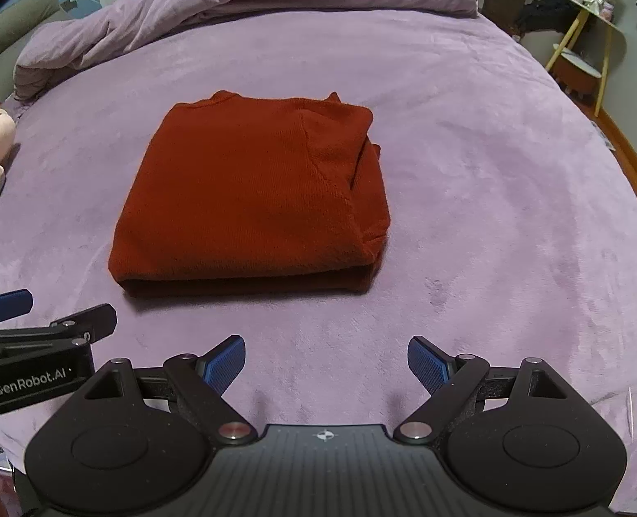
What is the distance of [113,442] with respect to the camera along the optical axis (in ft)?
0.141

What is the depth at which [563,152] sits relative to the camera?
1.013ft

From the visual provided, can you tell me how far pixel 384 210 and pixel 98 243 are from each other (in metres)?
0.295

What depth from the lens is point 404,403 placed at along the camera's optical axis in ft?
0.602

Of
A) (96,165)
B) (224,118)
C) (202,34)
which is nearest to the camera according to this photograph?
(224,118)

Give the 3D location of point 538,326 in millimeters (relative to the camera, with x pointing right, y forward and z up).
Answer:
(176, 196, -54)

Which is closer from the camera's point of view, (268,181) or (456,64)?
(268,181)

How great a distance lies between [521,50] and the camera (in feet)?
1.590

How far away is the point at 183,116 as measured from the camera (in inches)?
11.56

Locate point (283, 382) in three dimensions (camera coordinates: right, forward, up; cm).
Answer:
(-2.4, 19.6, -8.4)

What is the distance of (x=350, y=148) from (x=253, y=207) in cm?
10.3

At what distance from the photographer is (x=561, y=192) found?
266 mm

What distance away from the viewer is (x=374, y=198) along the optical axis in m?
0.240

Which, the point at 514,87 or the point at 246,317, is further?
the point at 514,87

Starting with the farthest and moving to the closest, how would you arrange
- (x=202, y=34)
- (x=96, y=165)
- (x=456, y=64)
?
(x=202, y=34)
(x=456, y=64)
(x=96, y=165)

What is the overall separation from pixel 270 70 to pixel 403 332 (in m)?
0.442

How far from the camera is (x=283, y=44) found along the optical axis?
1.594 feet

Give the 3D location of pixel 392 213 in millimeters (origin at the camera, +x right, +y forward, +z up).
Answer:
(65, 263, 40)

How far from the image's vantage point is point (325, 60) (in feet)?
1.421

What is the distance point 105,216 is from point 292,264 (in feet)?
0.824

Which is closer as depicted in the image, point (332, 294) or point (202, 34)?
point (332, 294)

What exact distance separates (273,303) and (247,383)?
0.063m

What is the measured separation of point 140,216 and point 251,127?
13.1cm
